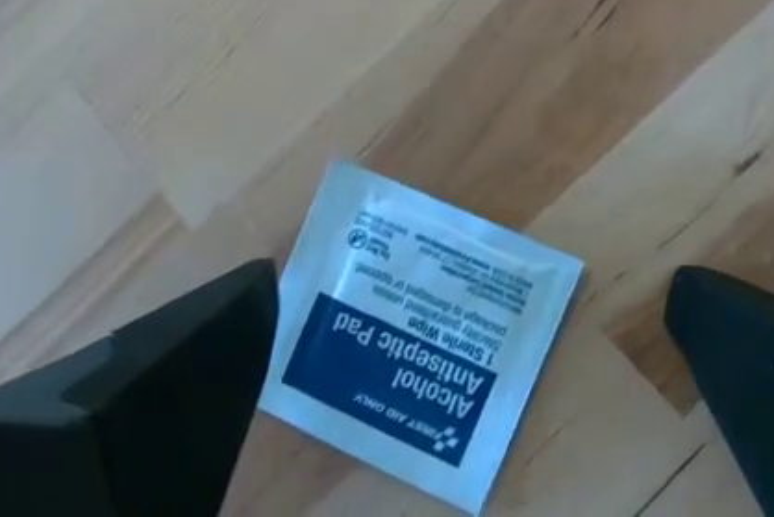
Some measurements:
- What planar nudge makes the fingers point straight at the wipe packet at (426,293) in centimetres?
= left 1.1; down 0.1
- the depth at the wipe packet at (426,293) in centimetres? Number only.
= 11.1
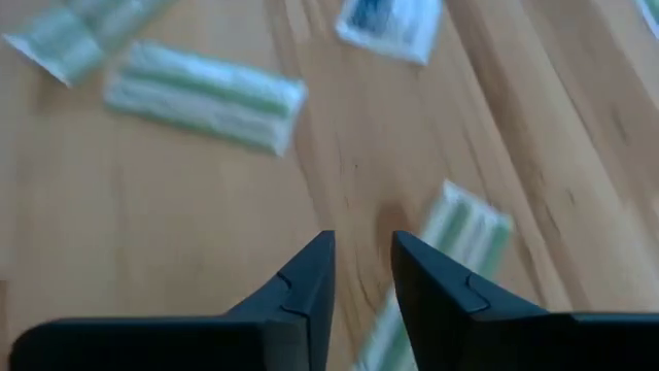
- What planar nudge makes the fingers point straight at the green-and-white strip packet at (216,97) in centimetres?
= left 6.8; up 4.0
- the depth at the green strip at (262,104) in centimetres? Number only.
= 15.9
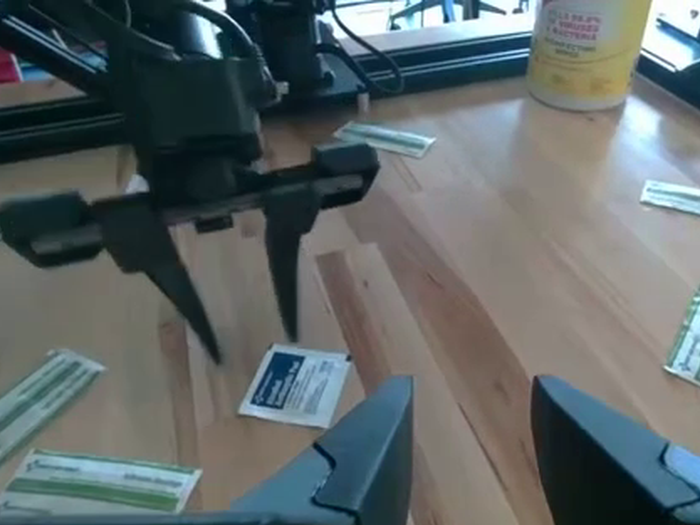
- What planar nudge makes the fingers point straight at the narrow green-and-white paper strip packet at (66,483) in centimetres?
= left 18.4; down 11.5
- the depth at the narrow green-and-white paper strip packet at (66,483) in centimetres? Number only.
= 25.7
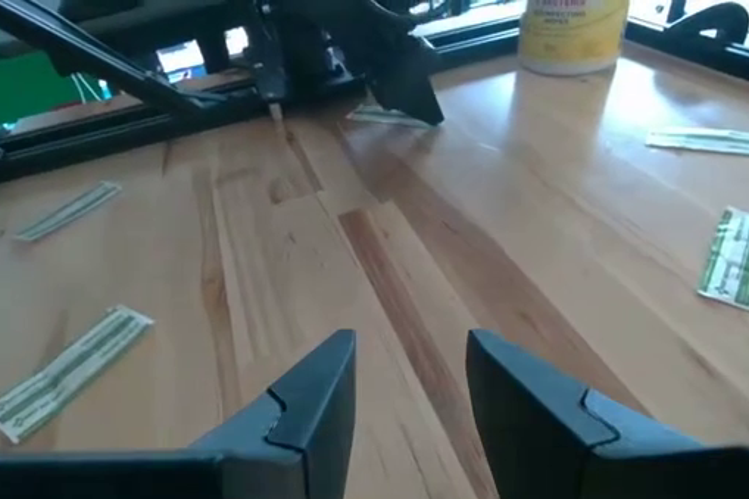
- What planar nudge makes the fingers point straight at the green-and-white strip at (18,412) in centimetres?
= left 20.0; down 10.6
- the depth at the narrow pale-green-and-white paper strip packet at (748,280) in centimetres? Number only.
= 26.0
